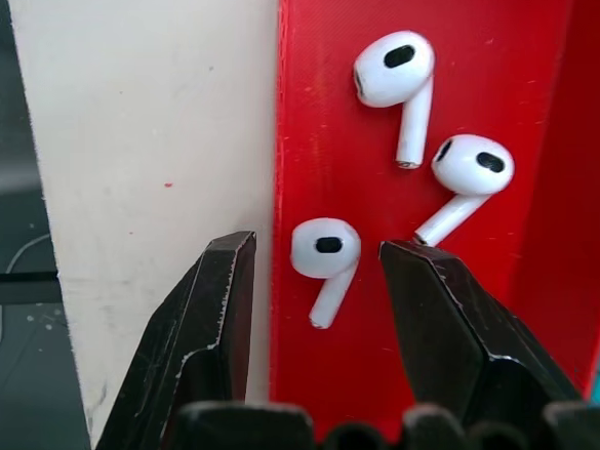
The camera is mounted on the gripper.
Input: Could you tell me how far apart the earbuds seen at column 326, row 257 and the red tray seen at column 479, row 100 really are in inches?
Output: 2.3 inches
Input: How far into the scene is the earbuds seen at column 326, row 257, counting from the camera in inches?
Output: 3.9 inches
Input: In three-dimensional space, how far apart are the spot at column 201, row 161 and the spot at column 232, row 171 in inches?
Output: 0.3 inches
